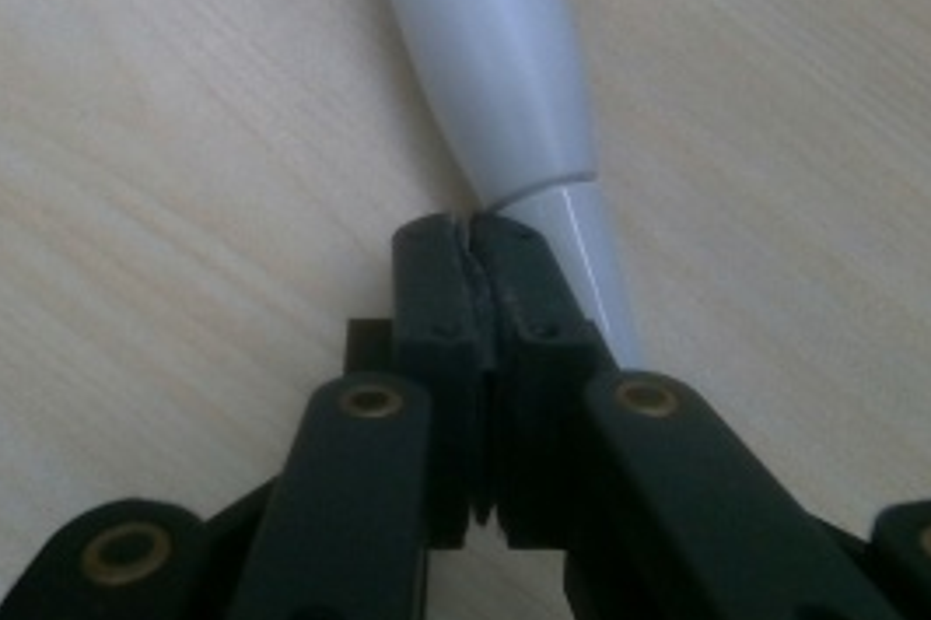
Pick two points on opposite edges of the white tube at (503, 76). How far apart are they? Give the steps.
True size ≈ 2.6 cm
Opposite edges: (429, 101), (579, 51)
Apparent size = √((579 - 429)² + (101 - 51)²) = 158 px
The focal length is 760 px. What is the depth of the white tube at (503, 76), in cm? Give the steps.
Distance from the camera = focal length × true size / apparent size = 760 × 2.6 / 158 = 12.5 cm
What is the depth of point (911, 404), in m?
0.14
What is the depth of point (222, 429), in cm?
12.6
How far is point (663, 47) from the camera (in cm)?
14.3
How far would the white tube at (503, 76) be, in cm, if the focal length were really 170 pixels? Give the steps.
Distance from the camera = focal length × true size / apparent size = 170 × 2.6 / 158 = 2.8 cm
